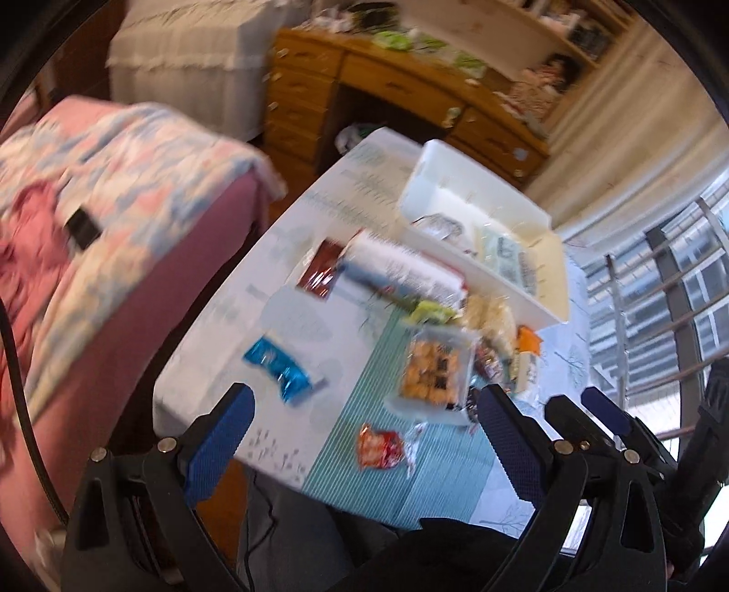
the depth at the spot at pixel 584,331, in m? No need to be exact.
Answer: 0.49 m
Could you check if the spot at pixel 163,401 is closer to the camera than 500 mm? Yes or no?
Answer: yes
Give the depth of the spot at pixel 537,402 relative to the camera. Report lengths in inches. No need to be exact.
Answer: 15 in
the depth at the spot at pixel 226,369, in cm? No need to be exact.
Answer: 28 cm
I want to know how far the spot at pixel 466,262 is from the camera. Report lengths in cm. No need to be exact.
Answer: 34 cm
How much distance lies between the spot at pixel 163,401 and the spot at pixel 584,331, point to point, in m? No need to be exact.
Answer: 0.77 m
